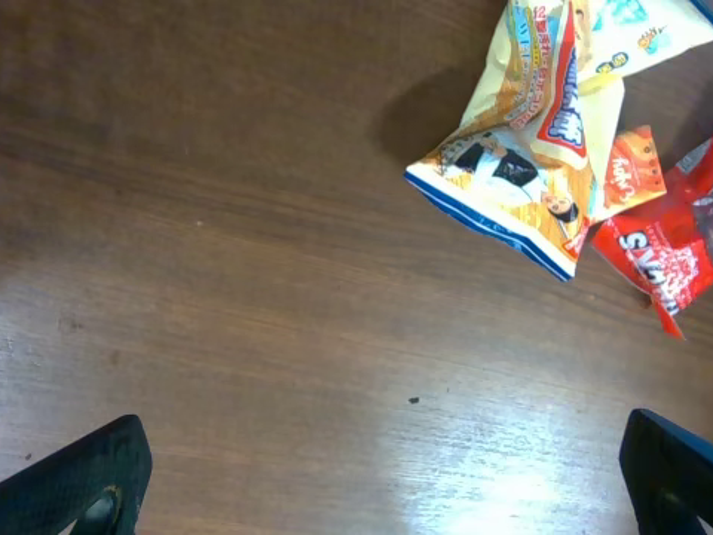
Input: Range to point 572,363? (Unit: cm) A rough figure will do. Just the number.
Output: 39
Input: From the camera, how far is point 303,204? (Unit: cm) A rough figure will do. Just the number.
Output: 33
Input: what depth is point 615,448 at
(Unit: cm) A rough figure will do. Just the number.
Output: 41
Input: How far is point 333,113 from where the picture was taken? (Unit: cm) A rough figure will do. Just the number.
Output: 32
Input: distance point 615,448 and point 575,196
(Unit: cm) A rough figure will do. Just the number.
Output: 26
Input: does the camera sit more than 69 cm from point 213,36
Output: nope
